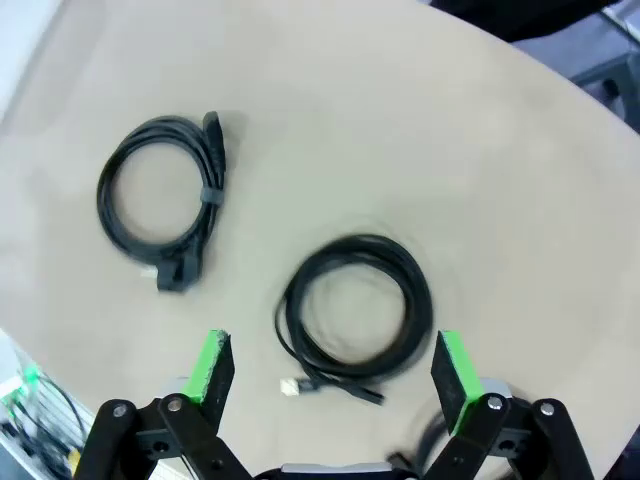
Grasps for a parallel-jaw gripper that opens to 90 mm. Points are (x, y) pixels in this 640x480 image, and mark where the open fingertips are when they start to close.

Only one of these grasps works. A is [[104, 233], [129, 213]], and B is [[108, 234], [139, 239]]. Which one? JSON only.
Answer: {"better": "A", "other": "finger_hits_object"}

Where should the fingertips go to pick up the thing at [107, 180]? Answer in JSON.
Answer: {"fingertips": [[147, 274], [152, 231]]}

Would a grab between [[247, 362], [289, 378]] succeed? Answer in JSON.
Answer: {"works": false, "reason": "finger_hits_object"}

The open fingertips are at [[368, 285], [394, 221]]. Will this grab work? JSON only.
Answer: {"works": true}

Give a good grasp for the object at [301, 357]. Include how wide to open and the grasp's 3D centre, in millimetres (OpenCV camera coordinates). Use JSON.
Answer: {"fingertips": [[266, 304], [326, 323]], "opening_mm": 58, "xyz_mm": [-23, 59, 330]}

